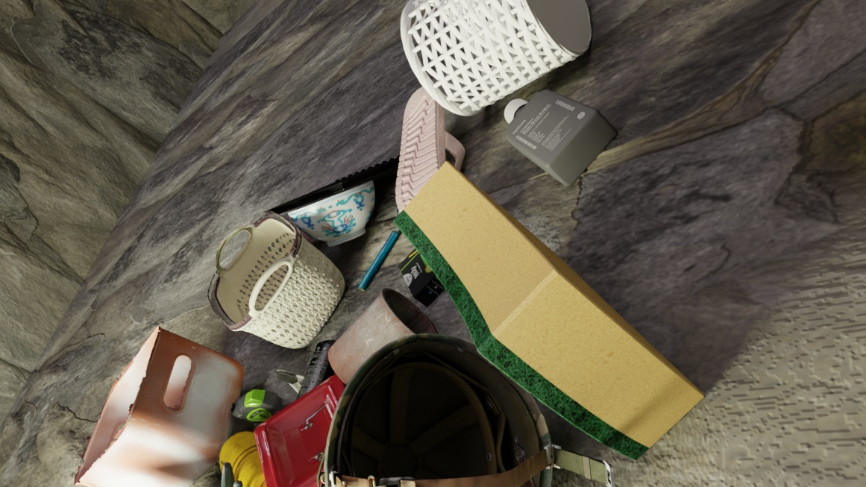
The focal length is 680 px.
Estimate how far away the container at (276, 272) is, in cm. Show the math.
Opposite edges: (222, 239), (318, 334)
Physical span across the view ~ 21.3 cm
Apparent span = sqrt((318 - 222)**2 + (334 - 239)**2) = 135 px
Depth = focal length * physical span / apparent span = 680 * 21.3 / 135 = 107.3 cm
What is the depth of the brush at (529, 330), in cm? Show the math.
Opposite edges: (412, 199), (660, 437)
Physical span across the view ~ 29.4 cm
Apparent span = sqrt((660 - 412)**2 + (437 - 199)**2) = 344 px
Depth = focal length * physical span / apparent span = 680 * 29.4 / 344 = 58.1 cm
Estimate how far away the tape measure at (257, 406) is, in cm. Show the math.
Opposite edges: (233, 405), (282, 405)
Physical span across the view ~ 7.1 cm
Apparent span = 282 - 233 = 49 px
Depth = focal length * physical span / apparent span = 680 * 7.1 / 49 = 98.5 cm
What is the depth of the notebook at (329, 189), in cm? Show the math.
Opposite edges: (268, 210), (398, 162)
Physical span across the view ~ 23.1 cm
Apparent span = sqrt((398 - 268)**2 + (210 - 162)**2) = 139 px
Depth = focal length * physical span / apparent span = 680 * 23.1 / 139 = 113.0 cm
